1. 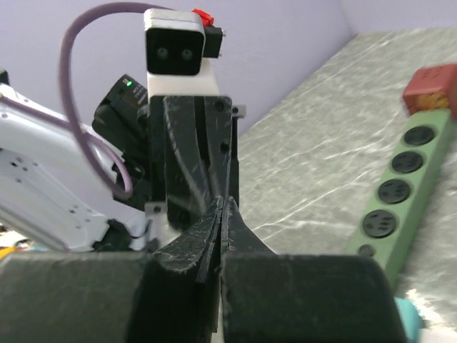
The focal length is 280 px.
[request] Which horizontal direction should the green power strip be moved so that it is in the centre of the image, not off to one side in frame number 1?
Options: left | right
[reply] left
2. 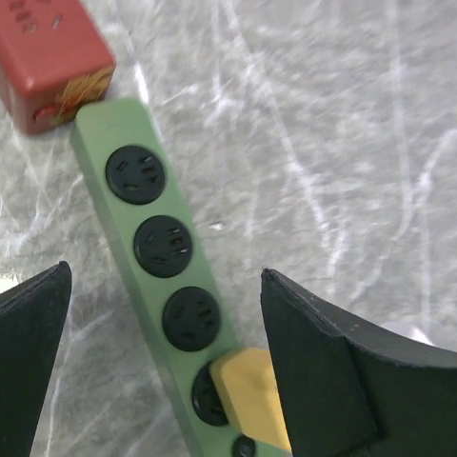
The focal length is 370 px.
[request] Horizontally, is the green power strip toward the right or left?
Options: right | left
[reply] left
